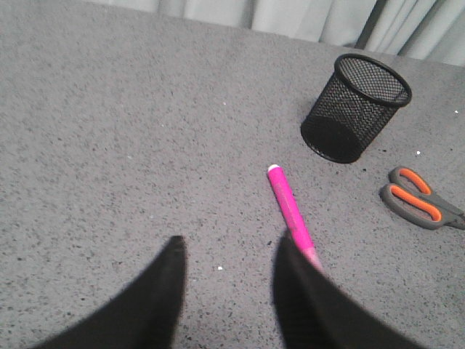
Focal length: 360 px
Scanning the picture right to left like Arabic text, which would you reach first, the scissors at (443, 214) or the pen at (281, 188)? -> the scissors
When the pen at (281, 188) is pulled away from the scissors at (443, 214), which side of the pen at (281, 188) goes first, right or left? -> left
